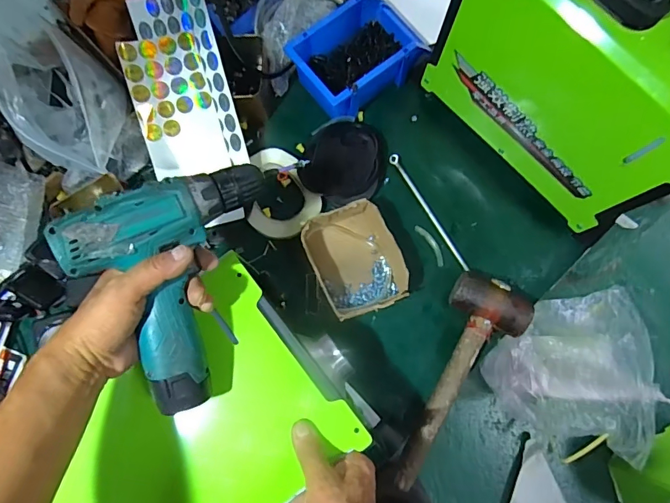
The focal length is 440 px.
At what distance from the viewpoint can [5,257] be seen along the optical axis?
57.8 centimetres

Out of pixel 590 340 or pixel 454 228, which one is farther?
pixel 590 340

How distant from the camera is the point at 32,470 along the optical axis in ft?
0.979

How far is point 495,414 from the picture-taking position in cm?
124.8

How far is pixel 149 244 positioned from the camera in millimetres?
374

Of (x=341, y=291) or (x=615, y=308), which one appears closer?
(x=341, y=291)

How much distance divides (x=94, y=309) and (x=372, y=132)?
40.8 cm

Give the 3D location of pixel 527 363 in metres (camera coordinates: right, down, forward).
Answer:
(0.444, 0.259, 1.016)

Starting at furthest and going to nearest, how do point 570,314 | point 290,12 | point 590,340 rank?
point 570,314, point 590,340, point 290,12

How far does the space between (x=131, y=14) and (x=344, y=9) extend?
275 millimetres

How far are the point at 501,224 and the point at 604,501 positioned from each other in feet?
3.546

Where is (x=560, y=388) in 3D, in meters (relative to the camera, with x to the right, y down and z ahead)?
(0.499, 0.303, 0.972)

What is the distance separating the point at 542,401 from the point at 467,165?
61.8 centimetres

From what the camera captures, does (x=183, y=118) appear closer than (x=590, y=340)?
Yes

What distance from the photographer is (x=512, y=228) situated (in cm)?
60.9

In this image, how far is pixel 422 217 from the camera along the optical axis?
612mm

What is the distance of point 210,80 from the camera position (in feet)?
1.894

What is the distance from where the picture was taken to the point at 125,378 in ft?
1.412

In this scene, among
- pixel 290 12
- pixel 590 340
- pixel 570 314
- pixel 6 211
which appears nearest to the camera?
pixel 6 211

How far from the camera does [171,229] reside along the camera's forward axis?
37.8 cm

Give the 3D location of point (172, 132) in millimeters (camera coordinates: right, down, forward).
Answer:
(-218, -159, 588)

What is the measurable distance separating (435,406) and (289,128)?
1.415 feet

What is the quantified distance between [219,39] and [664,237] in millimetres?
1451
